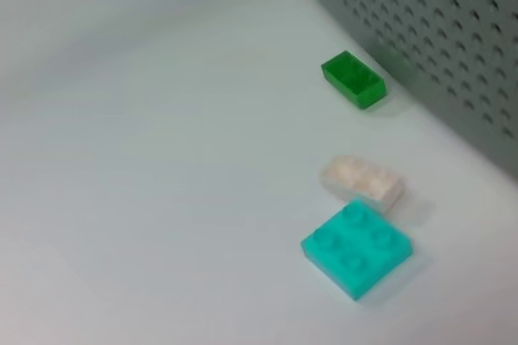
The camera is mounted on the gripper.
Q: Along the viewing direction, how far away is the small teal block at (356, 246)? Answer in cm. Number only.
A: 32.2
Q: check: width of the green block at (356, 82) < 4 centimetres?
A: yep
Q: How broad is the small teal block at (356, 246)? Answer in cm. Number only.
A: 3.2
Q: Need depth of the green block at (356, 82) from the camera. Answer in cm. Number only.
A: 38.4
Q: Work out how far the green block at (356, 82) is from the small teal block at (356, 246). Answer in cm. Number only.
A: 9.0
